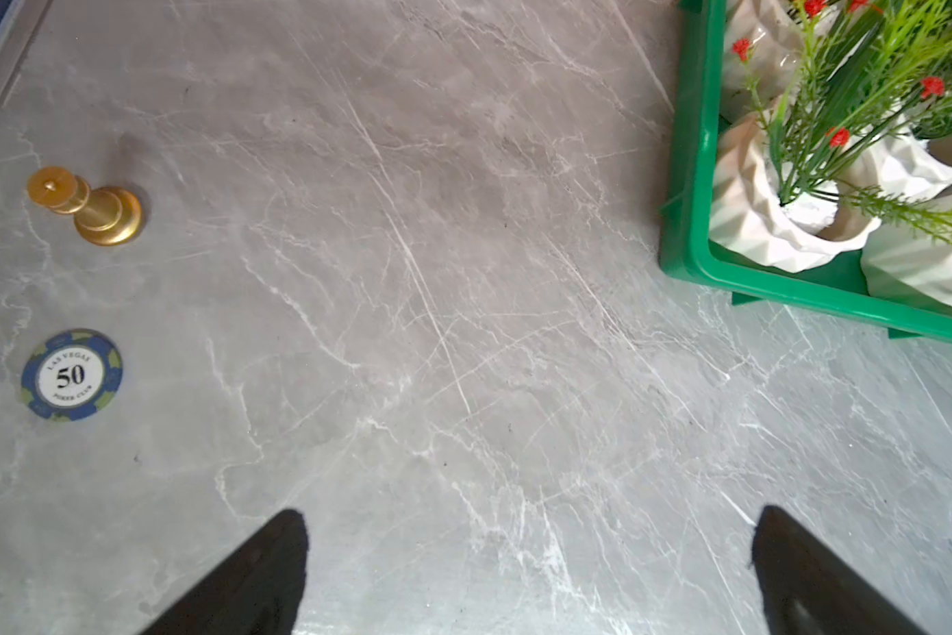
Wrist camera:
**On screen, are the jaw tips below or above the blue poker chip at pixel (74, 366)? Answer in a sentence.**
In the image, the jaw tips are below the blue poker chip at pixel (74, 366).

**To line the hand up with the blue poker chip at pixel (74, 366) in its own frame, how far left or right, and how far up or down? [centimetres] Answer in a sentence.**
The in-plane displacement from the gripper axis to the blue poker chip at pixel (74, 366) amounts to 22.3 centimetres left and 5.1 centimetres down.

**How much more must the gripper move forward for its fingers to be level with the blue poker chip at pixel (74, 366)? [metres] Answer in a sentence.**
Moving straight along its axis, the tool tip reaches the level of the blue poker chip at pixel (74, 366) after 0.119 metres.

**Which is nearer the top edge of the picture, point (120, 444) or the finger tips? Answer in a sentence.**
Point (120, 444) is closer to the top edge than the finger tips.

